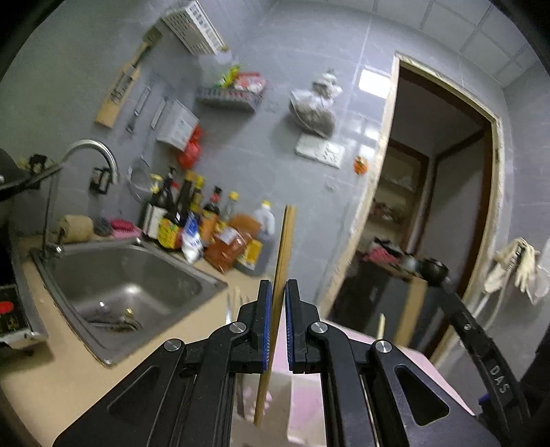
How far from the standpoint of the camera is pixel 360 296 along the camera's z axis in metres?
1.340

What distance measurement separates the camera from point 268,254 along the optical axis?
0.730m

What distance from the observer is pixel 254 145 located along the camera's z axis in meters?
0.773

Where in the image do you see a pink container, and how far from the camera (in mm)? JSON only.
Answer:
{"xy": [306, 406], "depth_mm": 221}

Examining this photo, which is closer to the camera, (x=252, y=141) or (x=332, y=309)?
(x=252, y=141)

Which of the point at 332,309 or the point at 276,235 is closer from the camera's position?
the point at 276,235

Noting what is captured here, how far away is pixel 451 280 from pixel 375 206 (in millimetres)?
1133

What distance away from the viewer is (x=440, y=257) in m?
1.217

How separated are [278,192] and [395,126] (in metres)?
1.817

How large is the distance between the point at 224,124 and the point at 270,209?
43.3 cm

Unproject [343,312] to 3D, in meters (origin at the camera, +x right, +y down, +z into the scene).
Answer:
(0.532, 0.634, 1.514)

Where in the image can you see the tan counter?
(52,371)

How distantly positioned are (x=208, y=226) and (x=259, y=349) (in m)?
0.714

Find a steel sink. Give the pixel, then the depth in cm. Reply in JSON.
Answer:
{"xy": [127, 285], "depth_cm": 52.5}

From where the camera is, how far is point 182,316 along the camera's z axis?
13.29 inches

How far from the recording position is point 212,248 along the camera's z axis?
2.207 ft

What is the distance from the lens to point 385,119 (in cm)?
69.2

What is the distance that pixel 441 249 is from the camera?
4.037 feet

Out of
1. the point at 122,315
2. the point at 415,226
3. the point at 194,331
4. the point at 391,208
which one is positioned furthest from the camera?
the point at 391,208

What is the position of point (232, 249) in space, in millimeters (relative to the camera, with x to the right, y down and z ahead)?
(-137, 55, 650)
